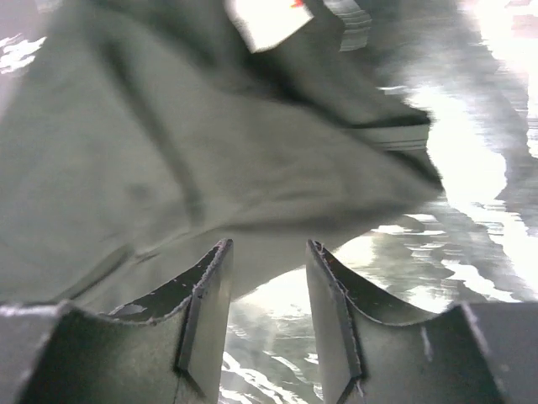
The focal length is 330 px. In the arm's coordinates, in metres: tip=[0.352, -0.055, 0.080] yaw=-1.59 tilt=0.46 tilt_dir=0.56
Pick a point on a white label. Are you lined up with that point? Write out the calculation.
White label: pixel (264, 23)
Spot straight below the gripper: (298, 185)
Error right in the image ≈ -0.020 m
Error up in the image ≈ 0.091 m
Image right, in the arm's axes = (cos(yaw), sin(yaw)) = (cos(-1.59), sin(-1.59)) = (-0.019, -1.000)
Image up, in the arm's axes = (-sin(yaw), cos(yaw)) = (1.000, -0.019)
Move = error right × image right + error up × image up = -0.020 × (-0.019, -1.000) + 0.091 × (1.000, -0.019) = (0.091, 0.018) m
New position = tip + move = (0.352, -0.055) + (0.091, 0.018) = (0.443, -0.037) m
Length of the move = √(0.091² + 0.018²) = 0.093 m
Lined up (within 0.02 m)? 0.093 ≥ 0.02, so no
